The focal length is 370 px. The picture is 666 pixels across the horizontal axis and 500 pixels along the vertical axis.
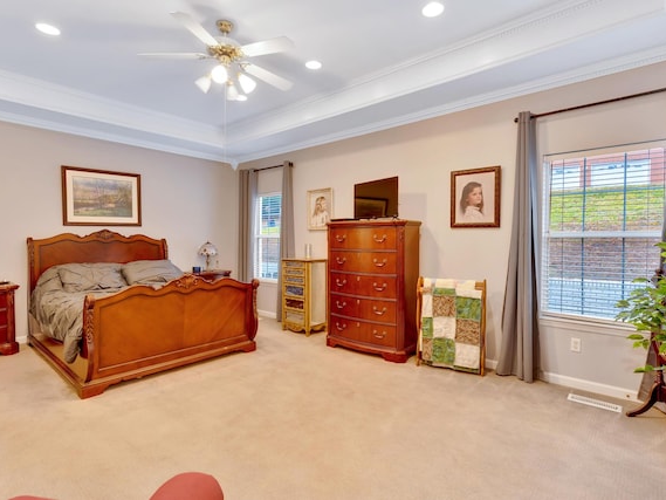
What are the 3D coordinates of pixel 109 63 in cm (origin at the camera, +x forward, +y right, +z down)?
(353, -212, -176)

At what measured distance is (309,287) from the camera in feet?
16.1

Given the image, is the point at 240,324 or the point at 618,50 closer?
the point at 618,50

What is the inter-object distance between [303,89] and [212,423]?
11.1 feet

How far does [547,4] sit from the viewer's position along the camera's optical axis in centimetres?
263

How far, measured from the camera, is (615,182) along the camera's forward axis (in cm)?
309

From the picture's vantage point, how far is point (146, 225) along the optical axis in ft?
17.7

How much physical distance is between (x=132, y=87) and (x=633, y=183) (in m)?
4.88

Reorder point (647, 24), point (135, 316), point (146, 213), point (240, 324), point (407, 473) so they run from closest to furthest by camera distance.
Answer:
point (407, 473), point (647, 24), point (135, 316), point (240, 324), point (146, 213)

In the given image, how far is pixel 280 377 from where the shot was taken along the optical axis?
11.2ft

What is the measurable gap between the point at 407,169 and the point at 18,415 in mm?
4085

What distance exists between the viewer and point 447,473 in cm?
204

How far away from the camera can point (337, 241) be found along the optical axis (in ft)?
14.1

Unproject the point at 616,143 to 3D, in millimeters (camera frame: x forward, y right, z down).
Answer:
(3016, 2294, -862)

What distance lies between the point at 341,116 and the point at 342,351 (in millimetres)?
2673

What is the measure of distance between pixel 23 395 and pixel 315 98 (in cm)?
395

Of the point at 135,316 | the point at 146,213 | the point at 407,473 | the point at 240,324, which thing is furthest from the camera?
the point at 146,213

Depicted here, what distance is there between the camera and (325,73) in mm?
3723

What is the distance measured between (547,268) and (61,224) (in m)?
5.52

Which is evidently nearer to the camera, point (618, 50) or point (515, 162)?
point (618, 50)

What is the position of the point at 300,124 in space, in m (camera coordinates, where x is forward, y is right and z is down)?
(4.57, -0.40, -1.53)

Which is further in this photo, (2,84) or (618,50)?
(2,84)

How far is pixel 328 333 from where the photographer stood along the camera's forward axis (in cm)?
445
